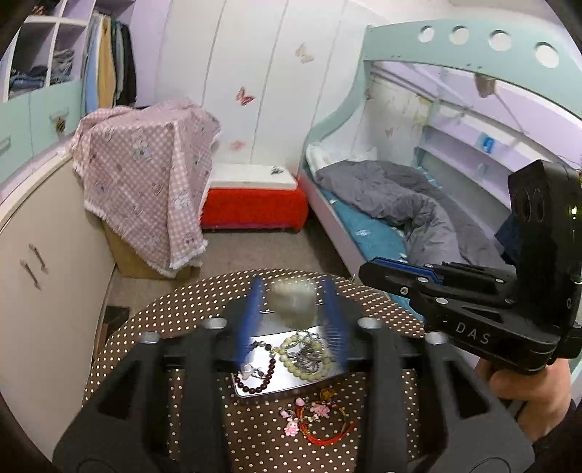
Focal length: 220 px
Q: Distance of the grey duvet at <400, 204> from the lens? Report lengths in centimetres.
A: 109.8
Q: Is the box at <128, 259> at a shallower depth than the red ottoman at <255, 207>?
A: Yes
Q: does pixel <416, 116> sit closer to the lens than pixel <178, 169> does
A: No
